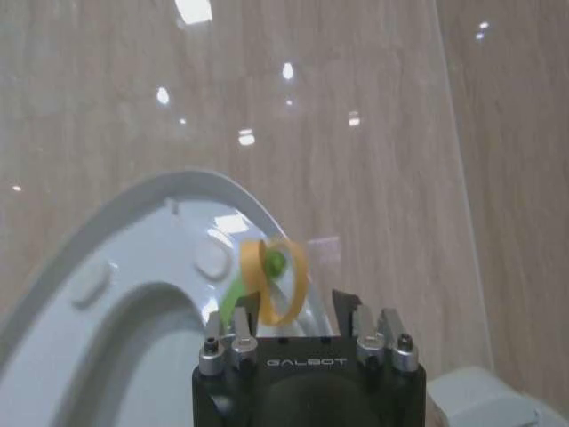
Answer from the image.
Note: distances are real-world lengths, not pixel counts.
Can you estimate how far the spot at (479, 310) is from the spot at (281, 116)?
0.570 metres or so.

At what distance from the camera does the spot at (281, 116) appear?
0.718 metres.

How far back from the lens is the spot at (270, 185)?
About 0.700 metres from the camera.

